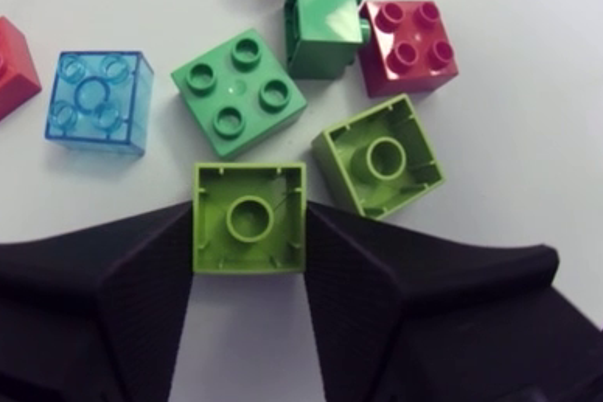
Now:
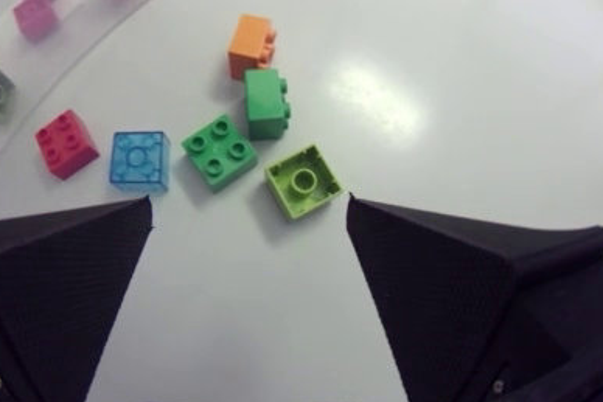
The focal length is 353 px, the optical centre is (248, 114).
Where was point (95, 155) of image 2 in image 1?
[35, 91]
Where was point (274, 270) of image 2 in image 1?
hidden
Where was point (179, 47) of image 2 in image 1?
out of view
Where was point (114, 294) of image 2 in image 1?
on the gripper
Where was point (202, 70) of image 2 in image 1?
out of view
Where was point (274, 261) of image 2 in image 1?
hidden
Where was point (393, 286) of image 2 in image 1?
on the gripper
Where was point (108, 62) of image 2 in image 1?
out of view
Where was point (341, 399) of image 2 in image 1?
out of view
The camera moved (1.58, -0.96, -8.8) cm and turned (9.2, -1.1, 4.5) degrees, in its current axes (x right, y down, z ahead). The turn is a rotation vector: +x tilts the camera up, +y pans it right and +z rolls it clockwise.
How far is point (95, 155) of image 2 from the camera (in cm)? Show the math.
In image 1: (35, 91)
Lens distortion: too large to triangulate
Depth by eye ≈ 21.1 cm
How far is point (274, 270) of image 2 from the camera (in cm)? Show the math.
In image 1: hidden, so can't triangulate
Depth by eye ≈ 18.4 cm
